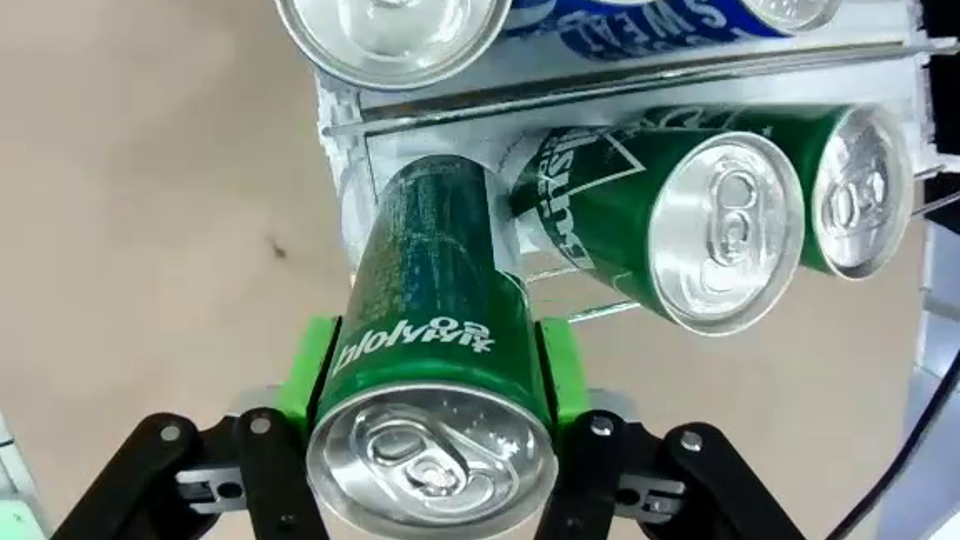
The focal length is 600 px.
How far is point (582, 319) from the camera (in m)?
0.283
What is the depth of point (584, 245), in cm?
17.4
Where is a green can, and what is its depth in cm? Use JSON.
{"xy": [429, 444], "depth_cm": 9.8}
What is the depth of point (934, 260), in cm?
30.7
